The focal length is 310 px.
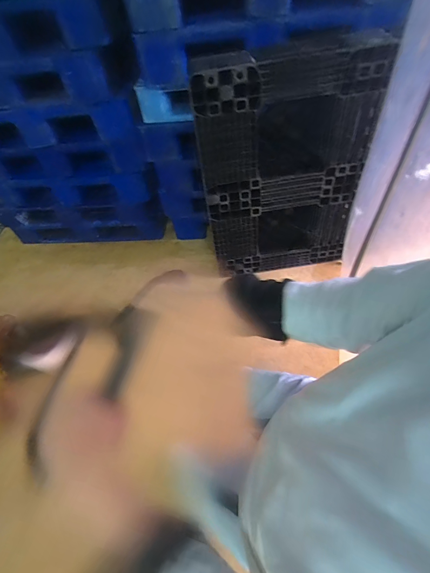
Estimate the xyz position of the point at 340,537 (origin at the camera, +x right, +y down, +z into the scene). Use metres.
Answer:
(0.081, 0.163, 0.201)

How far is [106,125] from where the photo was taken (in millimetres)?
1497

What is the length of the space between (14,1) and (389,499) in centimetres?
180.1

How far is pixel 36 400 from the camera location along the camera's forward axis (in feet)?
4.29

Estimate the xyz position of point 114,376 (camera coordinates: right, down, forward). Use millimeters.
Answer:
(-451, 405, 1400)

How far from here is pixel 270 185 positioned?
4.365 ft

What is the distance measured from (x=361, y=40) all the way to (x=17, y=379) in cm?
171.2

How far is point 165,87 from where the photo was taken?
131.0cm

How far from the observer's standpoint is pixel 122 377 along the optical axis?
140.0 cm

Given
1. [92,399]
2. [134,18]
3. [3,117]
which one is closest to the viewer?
[134,18]

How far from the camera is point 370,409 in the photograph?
0.868ft

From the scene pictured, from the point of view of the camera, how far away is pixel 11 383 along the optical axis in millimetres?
1215

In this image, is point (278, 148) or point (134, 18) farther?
point (278, 148)

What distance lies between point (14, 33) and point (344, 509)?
6.051 ft

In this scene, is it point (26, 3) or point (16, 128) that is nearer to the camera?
point (26, 3)

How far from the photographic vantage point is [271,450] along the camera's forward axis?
382 millimetres

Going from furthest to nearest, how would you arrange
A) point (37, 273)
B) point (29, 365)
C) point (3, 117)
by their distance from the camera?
point (37, 273), point (3, 117), point (29, 365)

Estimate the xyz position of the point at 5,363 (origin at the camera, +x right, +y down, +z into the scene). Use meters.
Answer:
(-0.801, 0.294, 1.185)

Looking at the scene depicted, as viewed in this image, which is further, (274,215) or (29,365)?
(274,215)

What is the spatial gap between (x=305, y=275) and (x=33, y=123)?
5.387ft

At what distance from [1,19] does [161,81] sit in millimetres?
666

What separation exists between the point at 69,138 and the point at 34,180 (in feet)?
1.34

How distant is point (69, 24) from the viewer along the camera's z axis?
3.988 ft
